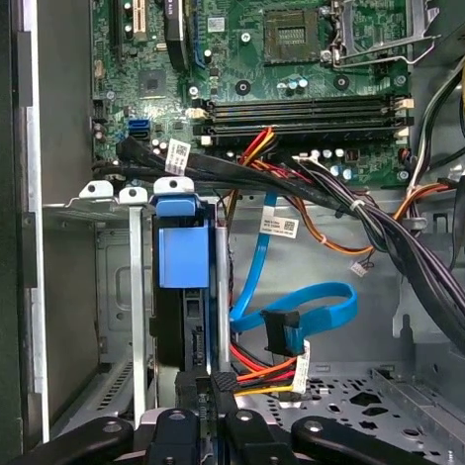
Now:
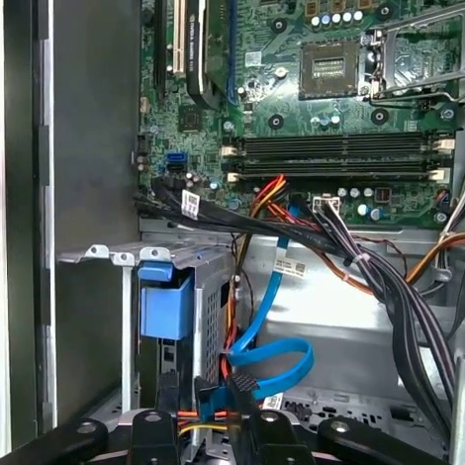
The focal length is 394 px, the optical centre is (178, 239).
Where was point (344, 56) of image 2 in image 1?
[306, 25]
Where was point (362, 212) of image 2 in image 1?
[335, 172]
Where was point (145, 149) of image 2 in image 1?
[103, 117]
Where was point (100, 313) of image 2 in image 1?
[66, 297]
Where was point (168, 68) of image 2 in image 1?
[126, 29]
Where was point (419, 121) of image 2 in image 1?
[377, 86]
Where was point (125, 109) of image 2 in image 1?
[80, 70]
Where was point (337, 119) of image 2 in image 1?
[305, 83]
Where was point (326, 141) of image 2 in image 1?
[295, 105]
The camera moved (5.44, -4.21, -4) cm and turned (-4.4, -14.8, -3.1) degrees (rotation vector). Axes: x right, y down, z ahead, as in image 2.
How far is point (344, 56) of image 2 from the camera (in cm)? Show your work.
In image 1: (306, 25)
Lens distortion: small
With the camera's turn undone = (306, 25) rotated by (4.4, 14.8, 3.1) degrees = (458, -38)
Shift in x = 458 − 344 = 114 px
Pixels from centre = 458 − 178 = 280 px
Depth = (focal length × move right − pixels from centre × move ahead) ÷ shift = (394 × 5.44 − 280 × (-4)) ÷ 114 = (2143.36 − (-1120)) ÷ 114 = 3263.36 ÷ 114 = 28.6 cm
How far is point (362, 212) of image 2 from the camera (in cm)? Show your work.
In image 1: (335, 172)
Lens distortion: small
With the camera's turn undone = (335, 172) rotated by (4.4, 14.8, 3.1) degrees = (479, 140)
Shift in x = 479 − 362 = 117 px
Pixels from centre = 479 − 178 = 301 px
Depth = (focal length × move right − pixels from centre × move ahead) ÷ shift = (394 × 5.44 − 301 × (-4)) ÷ 117 = (2143.36 − (-1204)) ÷ 117 = 3347.36 ÷ 117 = 28.6 cm
